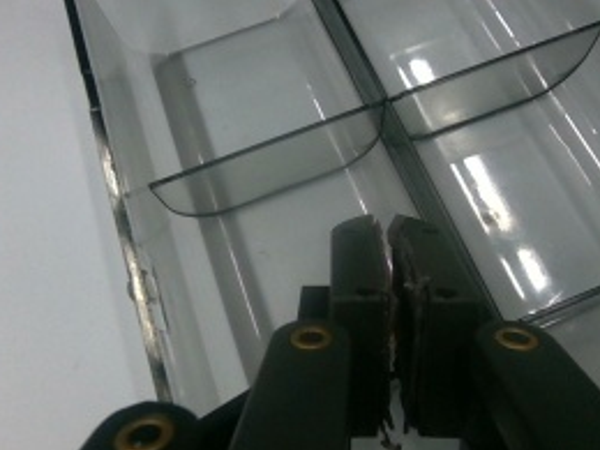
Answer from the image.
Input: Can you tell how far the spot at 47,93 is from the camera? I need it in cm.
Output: Around 16.7 cm
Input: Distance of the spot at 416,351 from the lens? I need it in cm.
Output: Around 7.7 cm
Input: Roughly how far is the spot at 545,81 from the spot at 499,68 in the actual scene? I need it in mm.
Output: Around 20 mm
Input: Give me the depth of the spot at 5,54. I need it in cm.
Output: Around 17.5 cm
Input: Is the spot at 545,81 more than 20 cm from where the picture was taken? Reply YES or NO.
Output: NO
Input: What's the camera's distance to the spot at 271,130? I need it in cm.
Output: Around 14.9 cm
